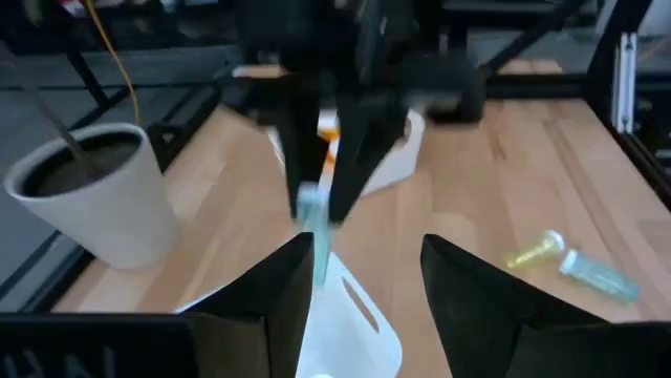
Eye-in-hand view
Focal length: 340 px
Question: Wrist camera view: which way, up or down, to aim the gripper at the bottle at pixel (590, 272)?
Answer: down

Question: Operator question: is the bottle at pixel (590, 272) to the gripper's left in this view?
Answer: nope

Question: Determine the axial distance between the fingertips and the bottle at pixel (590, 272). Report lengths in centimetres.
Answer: 19.6 cm

